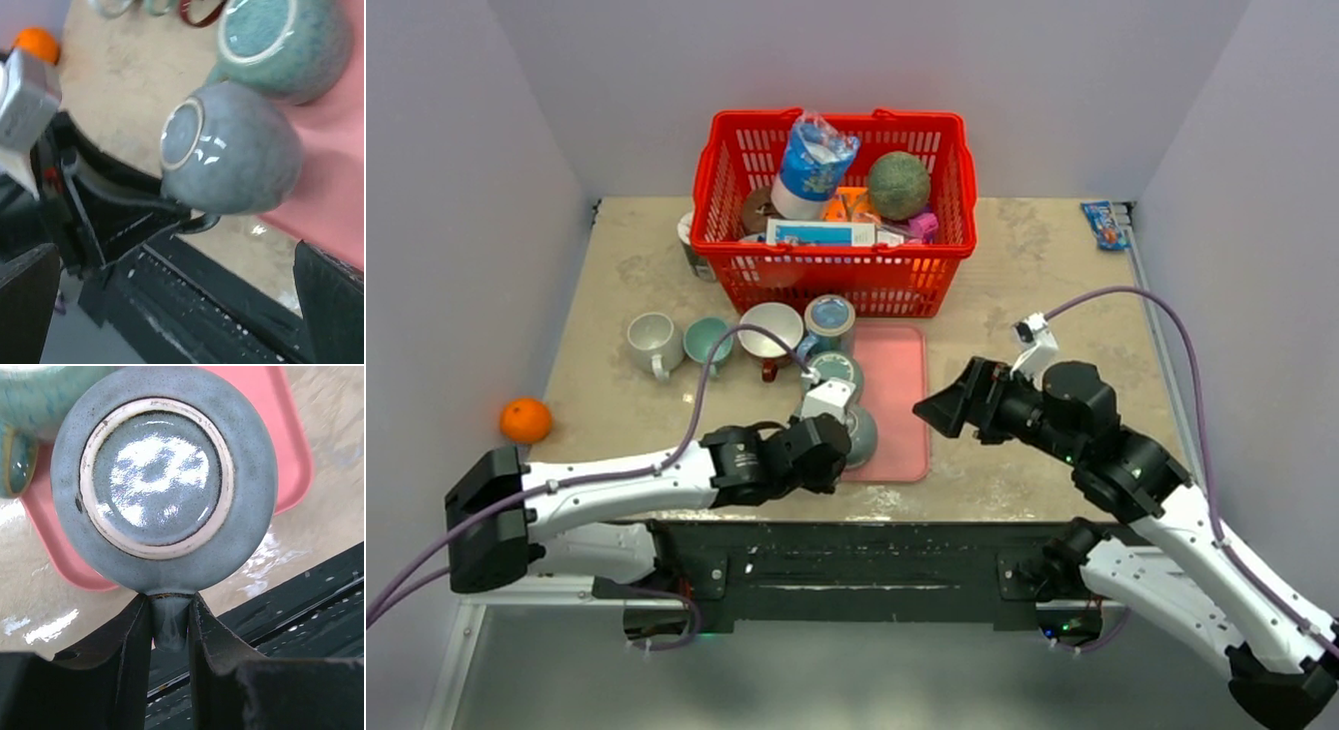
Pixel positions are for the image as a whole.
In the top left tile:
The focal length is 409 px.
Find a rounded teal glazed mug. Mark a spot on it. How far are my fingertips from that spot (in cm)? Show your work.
Where the fingertips would meet: at (174, 249), depth: about 14.9 cm
Rounded teal glazed mug: at (279, 34), depth: about 30.5 cm
Ahead = object depth - fingertip depth = 30.5 - 14.9 = 15.6 cm
Right of the fingertips: about 7.7 cm
Down from the fingertips: about -14.3 cm
Distance = sqrt(ahead^2 + right^2 + down^2) = sqrt(15.6^2 + 7.7^2 + (-14.3)^2) = 22.5 cm
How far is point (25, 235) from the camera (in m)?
0.264
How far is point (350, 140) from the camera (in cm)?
34.4
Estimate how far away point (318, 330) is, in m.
0.121
